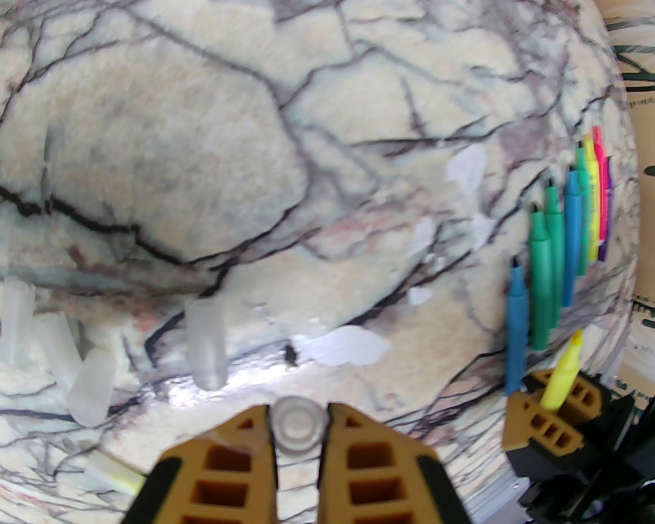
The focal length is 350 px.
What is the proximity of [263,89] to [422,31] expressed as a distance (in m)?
0.098

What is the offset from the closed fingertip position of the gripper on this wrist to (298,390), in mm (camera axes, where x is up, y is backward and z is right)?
(-19, -60, 6)

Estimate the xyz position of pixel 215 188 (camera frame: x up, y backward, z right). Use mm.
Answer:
(24, -125, -31)

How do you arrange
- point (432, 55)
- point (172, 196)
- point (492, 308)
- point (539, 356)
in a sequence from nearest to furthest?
point (172, 196), point (432, 55), point (492, 308), point (539, 356)

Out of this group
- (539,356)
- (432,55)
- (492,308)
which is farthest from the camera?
(539,356)

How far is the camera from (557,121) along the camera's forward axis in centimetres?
19.3

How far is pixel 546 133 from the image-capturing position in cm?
18.9

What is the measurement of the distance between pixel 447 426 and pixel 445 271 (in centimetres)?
11.8

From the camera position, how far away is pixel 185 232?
12.4 centimetres

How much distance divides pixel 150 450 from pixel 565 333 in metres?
0.352

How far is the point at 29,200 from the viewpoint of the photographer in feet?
0.330

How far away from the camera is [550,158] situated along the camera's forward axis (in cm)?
19.4

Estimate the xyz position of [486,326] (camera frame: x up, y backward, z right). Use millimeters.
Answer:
(-48, -190, 122)

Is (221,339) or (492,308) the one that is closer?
(221,339)

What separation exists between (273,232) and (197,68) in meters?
0.073

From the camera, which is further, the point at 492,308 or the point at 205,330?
the point at 492,308

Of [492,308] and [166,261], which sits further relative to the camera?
[492,308]

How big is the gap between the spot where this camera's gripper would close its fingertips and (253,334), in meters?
0.051

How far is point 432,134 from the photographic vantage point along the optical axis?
153 mm

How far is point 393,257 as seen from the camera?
0.156 metres

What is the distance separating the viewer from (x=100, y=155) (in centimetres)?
10.9

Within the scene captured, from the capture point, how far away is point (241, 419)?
0.078 meters

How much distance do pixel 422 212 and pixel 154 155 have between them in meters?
0.123

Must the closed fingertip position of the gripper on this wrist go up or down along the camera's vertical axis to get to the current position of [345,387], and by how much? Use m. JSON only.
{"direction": "down", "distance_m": 0.022}

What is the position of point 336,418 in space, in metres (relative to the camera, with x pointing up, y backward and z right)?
(-0.043, -0.080, 0.010)

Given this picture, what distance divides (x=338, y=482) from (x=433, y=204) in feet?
0.454

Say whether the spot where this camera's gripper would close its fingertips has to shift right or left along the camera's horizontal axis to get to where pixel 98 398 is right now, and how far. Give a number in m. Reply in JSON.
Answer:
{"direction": "left", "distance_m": 0.062}
